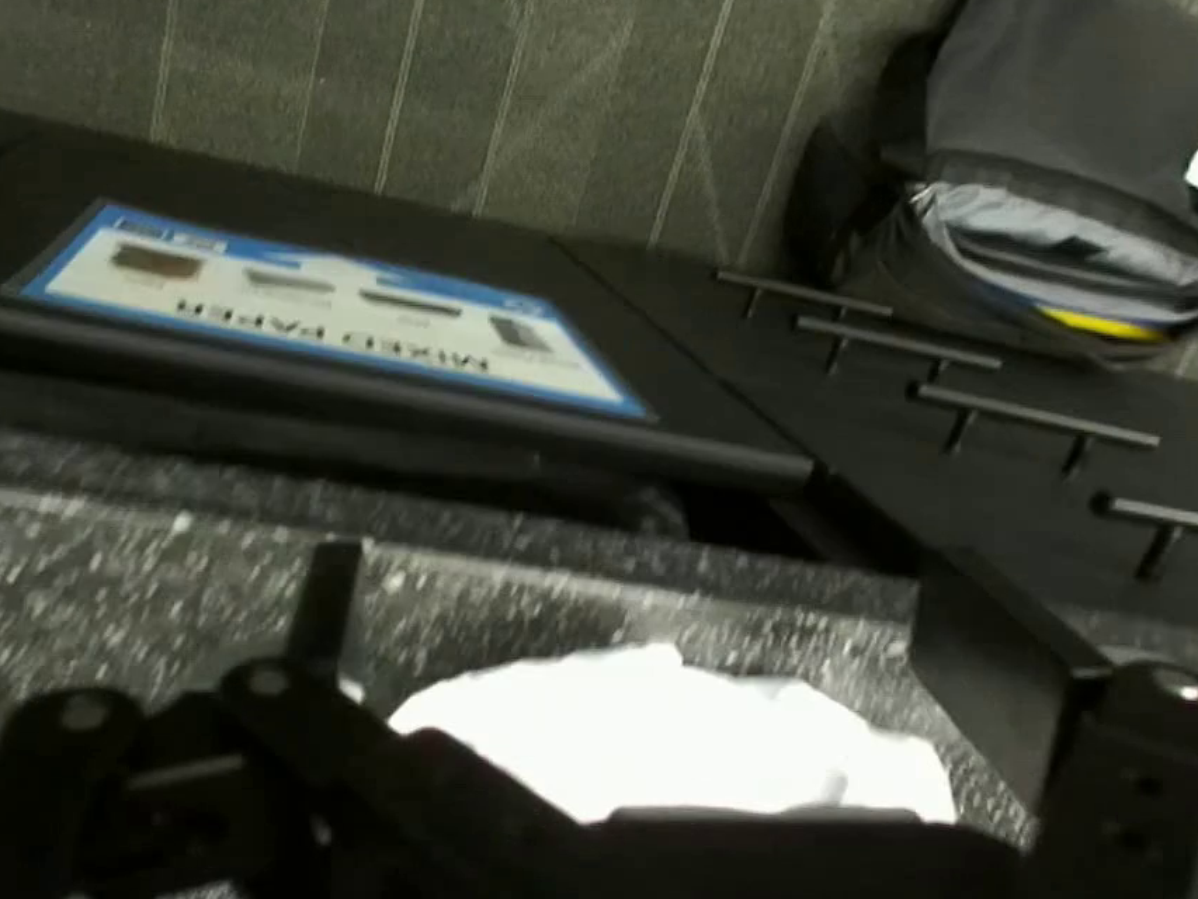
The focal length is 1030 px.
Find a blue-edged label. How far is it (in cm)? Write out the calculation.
Location: (146, 270)
Opposite edges: (53, 248), (608, 368)
Span in the image = √((608 − 53)² + (368 − 248)²) = 568 px
Real span ≈ 28.6 cm
Distance from the camera = focal length × real span ÷ span in the image = 1030 × 28.6 ÷ 568 = 51.9 cm
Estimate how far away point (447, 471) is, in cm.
46.0
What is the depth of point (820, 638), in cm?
28.7
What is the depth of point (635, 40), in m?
1.06
